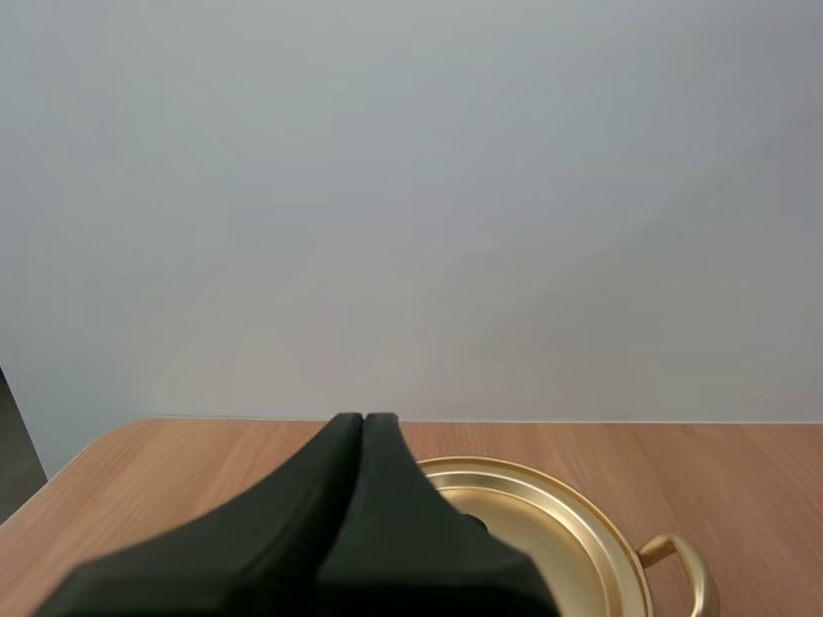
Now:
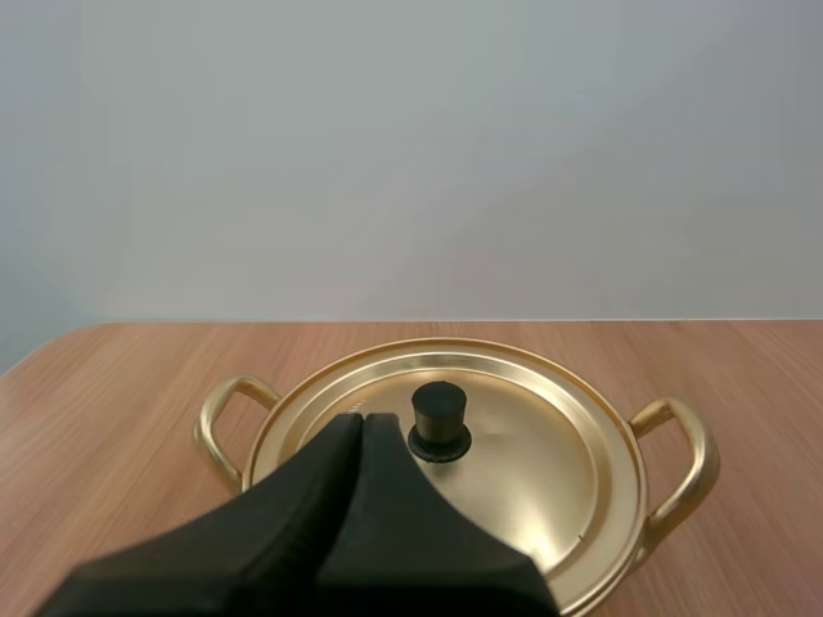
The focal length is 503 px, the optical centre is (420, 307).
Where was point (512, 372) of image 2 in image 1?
[529, 493]
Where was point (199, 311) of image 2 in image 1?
[237, 409]
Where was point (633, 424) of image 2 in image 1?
[641, 554]
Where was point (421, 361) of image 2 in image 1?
[446, 480]
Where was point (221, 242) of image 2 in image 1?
[261, 348]
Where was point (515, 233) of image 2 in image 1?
[530, 343]
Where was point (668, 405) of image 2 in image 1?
[671, 541]
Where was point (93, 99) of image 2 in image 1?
[159, 229]
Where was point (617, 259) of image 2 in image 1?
[628, 366]
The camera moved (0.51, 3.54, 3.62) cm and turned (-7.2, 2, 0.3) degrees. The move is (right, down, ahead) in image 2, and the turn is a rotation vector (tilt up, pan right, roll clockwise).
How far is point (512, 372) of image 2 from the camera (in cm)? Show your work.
In image 1: (529, 493)
Lens distortion: small
With the camera's turn undone = (529, 493) rotated by (7.2, -2, -0.3) degrees = (508, 423)
Parallax in y = 423 - 372 = 51 px
Pixels from centre = 423 - 307 = 116 px
Depth = (focal length · move down - pixels from centre · move ahead) / parallax = (503 · 3.54 - 116 · 3.62) / 51 = (1780.62 - 419.92) / 51 = 1360.7 / 51 = 26.7 cm
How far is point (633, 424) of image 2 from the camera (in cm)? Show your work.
In image 1: (641, 554)
Lens distortion: small
With the camera's turn undone = (641, 554) rotated by (7.2, -2, -0.3) degrees = (611, 476)
Parallax in y = 476 - 424 = 52 px
Pixels from centre = 476 - 307 = 169 px
Depth = (focal length · move down - pixels from centre · move ahead) / parallax = (503 · 3.54 - 169 · 3.62) / 52 = (1780.62 - 611.78) / 52 = 1168.84 / 52 = 22.5 cm
